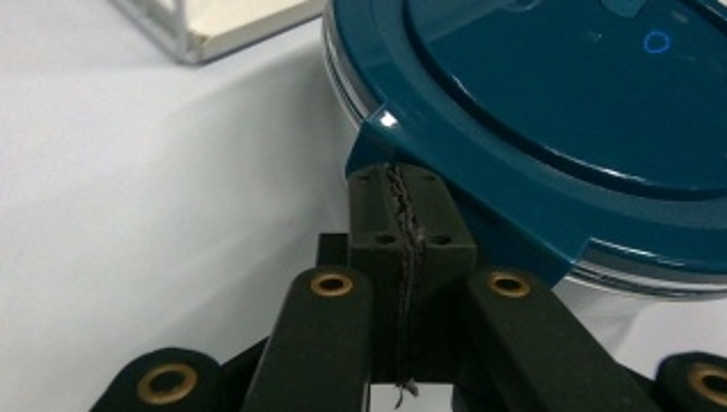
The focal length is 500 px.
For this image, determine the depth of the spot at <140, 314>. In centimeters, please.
13.7
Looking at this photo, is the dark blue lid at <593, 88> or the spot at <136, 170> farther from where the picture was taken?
spot at <136, 170>
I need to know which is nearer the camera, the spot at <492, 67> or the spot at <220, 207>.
spot at <492, 67>
